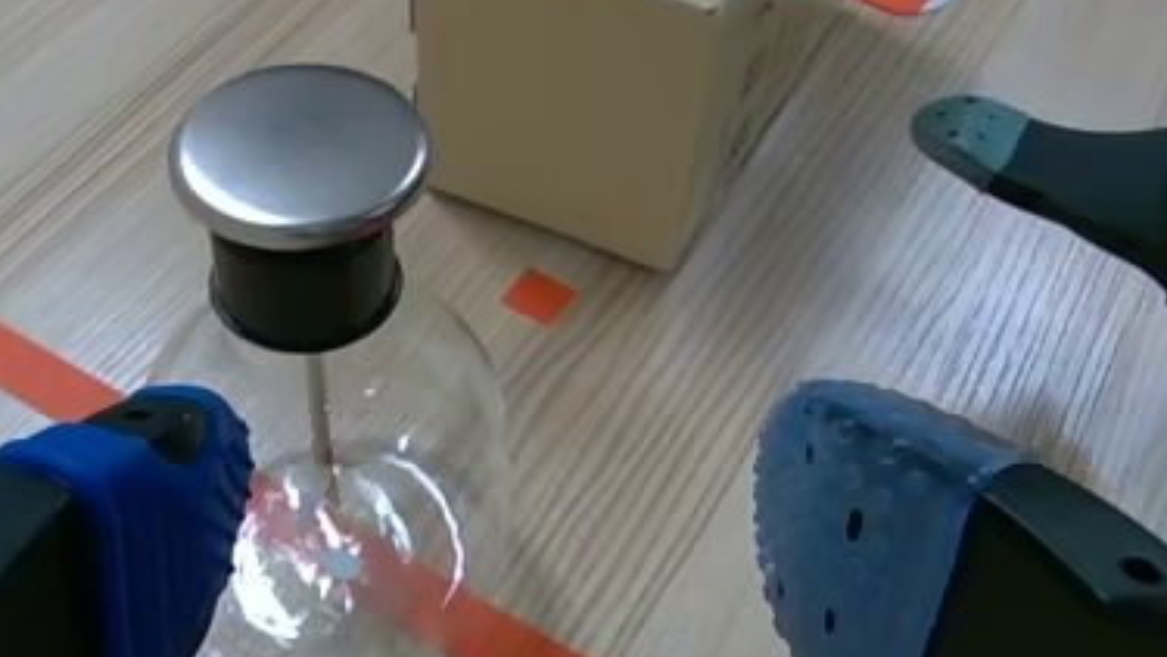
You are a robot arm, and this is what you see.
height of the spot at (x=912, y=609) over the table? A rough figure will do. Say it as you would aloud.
two hundred nine millimetres
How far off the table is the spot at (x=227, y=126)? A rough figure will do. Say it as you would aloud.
one hundred fifty-five millimetres
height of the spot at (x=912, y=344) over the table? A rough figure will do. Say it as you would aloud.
zero millimetres
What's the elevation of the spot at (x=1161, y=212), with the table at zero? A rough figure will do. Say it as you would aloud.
ninety-four millimetres
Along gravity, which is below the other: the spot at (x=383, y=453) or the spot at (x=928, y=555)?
the spot at (x=383, y=453)
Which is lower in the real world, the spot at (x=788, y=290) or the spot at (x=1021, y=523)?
the spot at (x=788, y=290)
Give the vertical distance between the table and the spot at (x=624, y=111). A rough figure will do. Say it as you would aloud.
sixty-six millimetres
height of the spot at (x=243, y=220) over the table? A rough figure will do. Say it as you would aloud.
one hundred fifty-five millimetres
